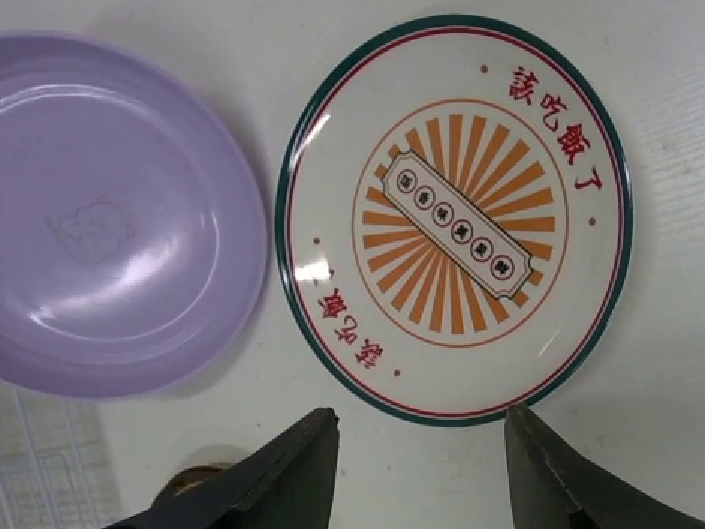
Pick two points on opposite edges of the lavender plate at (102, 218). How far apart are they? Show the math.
Real size ≈ 19.4 cm
Opposite edges: (113, 48), (113, 396)
Size in pixels = 396 - 48 = 348 px
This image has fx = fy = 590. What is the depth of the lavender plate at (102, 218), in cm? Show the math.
Depth = focal length * real size / size in pixels = 590 * 19.4 / 348 = 32.9 cm
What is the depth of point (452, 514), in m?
0.312
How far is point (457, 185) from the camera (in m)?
0.268
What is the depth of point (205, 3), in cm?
33.9
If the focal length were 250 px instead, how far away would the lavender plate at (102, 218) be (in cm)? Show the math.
Depth = focal length * real size / size in pixels = 250 * 19.4 / 348 = 13.9 cm
